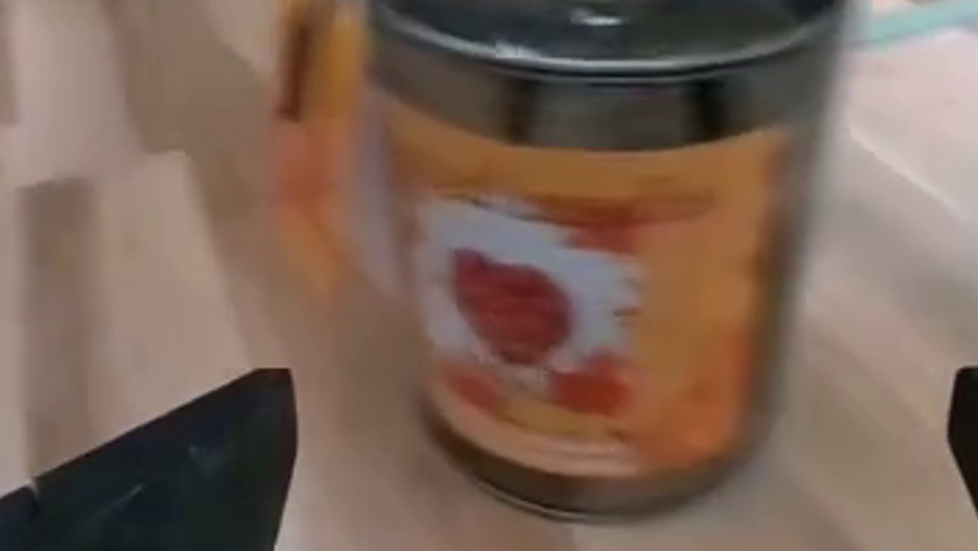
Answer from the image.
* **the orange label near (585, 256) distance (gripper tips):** 3 centimeters
